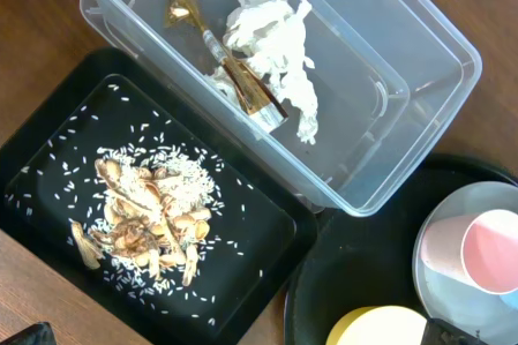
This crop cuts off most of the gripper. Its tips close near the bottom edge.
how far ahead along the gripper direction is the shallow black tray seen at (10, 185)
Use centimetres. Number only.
25.3
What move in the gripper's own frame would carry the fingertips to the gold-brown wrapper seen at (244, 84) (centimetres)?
right by 0.1, up by 2.3, forward by 28.9
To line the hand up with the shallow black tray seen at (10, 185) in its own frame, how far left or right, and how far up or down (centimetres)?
left by 21.8, down by 6.1
